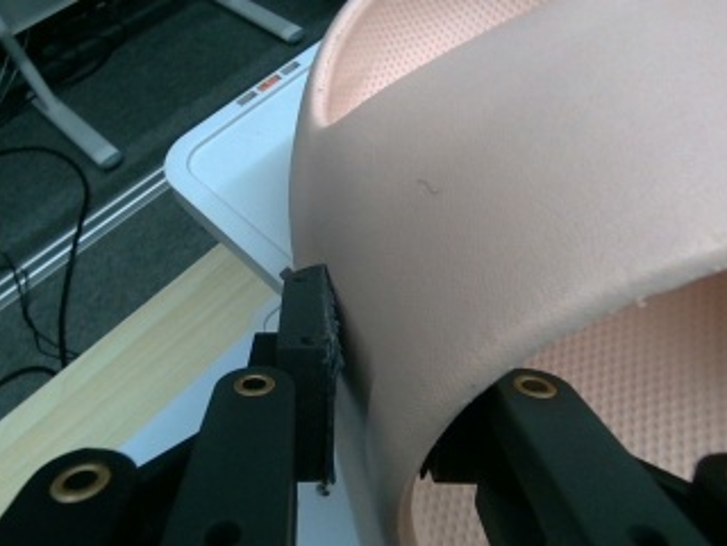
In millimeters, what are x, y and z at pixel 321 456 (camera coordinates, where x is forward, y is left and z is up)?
(77, 7, -29)

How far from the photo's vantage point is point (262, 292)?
0.387 metres

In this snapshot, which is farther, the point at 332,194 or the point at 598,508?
the point at 332,194

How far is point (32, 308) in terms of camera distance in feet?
3.736

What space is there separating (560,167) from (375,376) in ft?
0.135

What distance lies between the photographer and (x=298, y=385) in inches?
3.00

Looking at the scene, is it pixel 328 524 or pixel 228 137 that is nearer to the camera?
pixel 228 137

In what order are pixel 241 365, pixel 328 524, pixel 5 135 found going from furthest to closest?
pixel 5 135
pixel 241 365
pixel 328 524

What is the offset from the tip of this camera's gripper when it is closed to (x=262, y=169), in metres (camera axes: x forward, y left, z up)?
(0.084, 0.041, 0.049)

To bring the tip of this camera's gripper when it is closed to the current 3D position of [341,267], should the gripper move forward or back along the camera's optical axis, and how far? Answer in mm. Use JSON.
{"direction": "back", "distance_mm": 18}

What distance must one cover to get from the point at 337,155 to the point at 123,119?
5.308 ft

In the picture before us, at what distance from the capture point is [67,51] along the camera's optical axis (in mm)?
1657

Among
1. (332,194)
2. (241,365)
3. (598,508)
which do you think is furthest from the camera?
(241,365)

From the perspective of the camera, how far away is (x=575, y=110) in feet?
0.242

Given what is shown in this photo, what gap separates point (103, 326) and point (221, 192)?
3.592 feet

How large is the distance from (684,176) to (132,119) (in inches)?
65.46

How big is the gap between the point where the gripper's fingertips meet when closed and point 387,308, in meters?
0.033

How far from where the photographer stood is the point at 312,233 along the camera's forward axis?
0.117m

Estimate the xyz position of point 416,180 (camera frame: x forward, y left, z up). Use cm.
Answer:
(8.5, -0.9, 1.6)

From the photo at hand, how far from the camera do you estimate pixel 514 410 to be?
0.068 meters

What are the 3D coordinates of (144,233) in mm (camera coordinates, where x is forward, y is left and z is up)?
(1248, 576, 104)

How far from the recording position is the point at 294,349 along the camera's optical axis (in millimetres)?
76

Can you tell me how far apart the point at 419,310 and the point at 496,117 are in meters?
0.033

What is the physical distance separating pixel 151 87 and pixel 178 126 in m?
0.224

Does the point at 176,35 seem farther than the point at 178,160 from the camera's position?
Yes

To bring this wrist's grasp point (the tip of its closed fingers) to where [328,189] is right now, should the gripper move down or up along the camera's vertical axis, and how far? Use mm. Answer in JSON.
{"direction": "up", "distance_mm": 26}

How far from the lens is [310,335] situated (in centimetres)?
7.9
